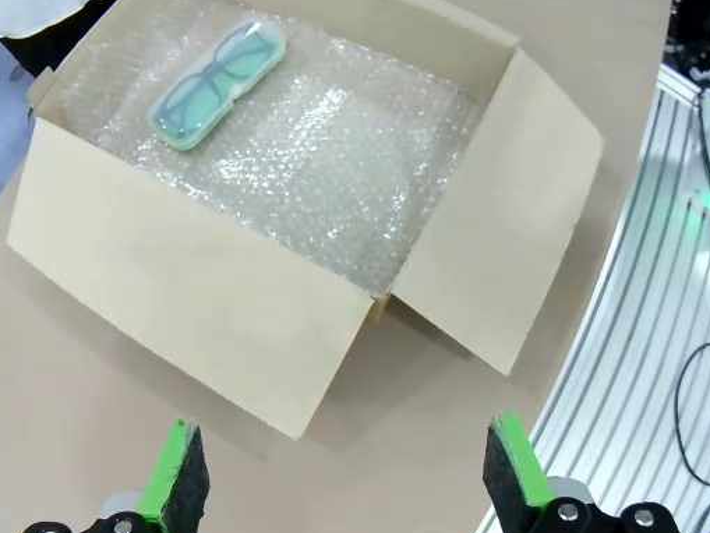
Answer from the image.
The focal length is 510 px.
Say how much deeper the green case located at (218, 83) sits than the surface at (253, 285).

11 cm

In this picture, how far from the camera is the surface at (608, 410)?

56 cm

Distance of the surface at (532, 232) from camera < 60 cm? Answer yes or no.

yes

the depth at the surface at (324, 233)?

45 cm

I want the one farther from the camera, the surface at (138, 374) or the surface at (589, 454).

the surface at (589, 454)

